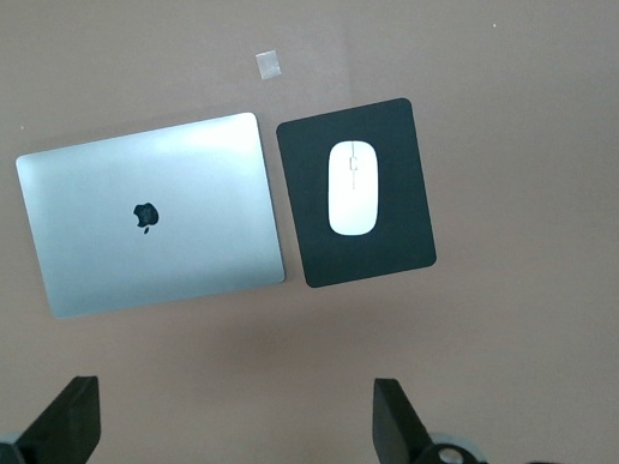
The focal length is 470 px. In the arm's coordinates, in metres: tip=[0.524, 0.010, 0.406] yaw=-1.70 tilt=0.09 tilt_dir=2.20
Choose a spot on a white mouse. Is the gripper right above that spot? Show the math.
White mouse: pixel (354, 188)
Going straight down, the gripper lands at: (279, 214)
Error right in the picture ≈ 0.092 m
Error up in the picture ≈ 0.031 m
Picture right, in the arm's axes = (cos(yaw), sin(yaw)) = (cos(-1.70), sin(-1.70)) = (-0.129, -0.992)
Picture up, in the arm's axes = (-sin(yaw), cos(yaw)) = (0.992, -0.129)
Move = error right * picture right + error up * picture up = 0.092 * (-0.129, -0.992) + 0.031 * (0.992, -0.129) = (0.019, -0.095) m
Target = tip + move = (0.524, 0.010) + (0.019, -0.095) = (0.543, -0.085) m
Length of the move = sqrt(0.019^2 + (-0.095)^2) = 0.097 m
Lined up (within 0.02 m)? 0.097 >= 0.02, so no
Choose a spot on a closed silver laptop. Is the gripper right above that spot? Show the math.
Closed silver laptop: pixel (152, 215)
Going straight down, the gripper lands at: (279, 214)
Error right in the picture ≈ -0.154 m
Error up in the picture ≈ 0.003 m
Picture right, in the arm's axes = (cos(yaw), sin(yaw)) = (cos(-1.70), sin(-1.70)) = (-0.129, -0.992)
Picture up, in the arm's axes = (-sin(yaw), cos(yaw)) = (0.992, -0.129)
Move = error right * picture right + error up * picture up = -0.154 * (-0.129, -0.992) + 0.003 * (0.992, -0.129) = (0.023, 0.152) m
Target = tip + move = (0.524, 0.010) + (0.023, 0.152) = (0.547, 0.162) m
Length of the move = sqrt(0.023^2 + 0.152^2) = 0.154 m
Lined up (within 0.02 m)? 0.154 >= 0.02, so no
